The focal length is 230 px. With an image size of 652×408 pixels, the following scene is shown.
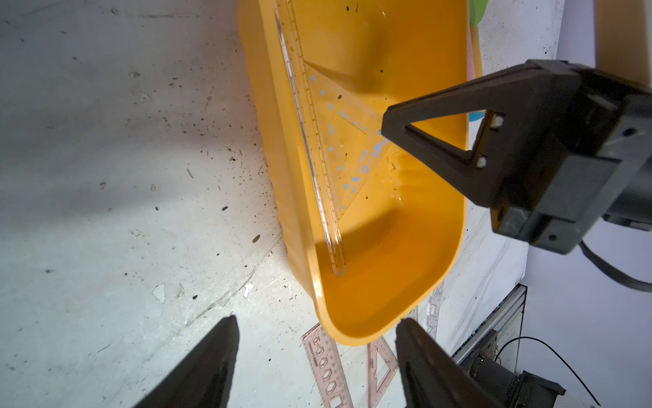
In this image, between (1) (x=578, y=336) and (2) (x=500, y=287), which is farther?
(1) (x=578, y=336)

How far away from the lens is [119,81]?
117mm

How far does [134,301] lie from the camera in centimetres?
13.5

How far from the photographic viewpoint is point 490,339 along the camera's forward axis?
1.620 feet

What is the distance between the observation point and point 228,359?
0.09 m

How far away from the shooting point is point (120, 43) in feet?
0.38

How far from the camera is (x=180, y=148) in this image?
0.14 metres

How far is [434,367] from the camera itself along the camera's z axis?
0.07m

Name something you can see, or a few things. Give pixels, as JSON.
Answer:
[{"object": "clear set square", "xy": [339, 141]}]

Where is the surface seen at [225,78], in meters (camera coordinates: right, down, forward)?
(-0.060, -0.072, 0.144)

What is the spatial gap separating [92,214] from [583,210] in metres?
0.23

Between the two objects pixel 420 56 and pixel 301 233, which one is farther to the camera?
pixel 420 56

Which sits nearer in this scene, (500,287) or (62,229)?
(62,229)

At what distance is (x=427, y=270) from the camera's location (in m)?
0.20

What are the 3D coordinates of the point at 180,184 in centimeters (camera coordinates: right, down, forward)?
(-8.5, -1.0, 13.9)

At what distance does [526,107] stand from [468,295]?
405 millimetres

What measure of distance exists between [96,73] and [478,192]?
0.21 m

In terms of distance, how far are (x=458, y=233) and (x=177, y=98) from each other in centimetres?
23.8
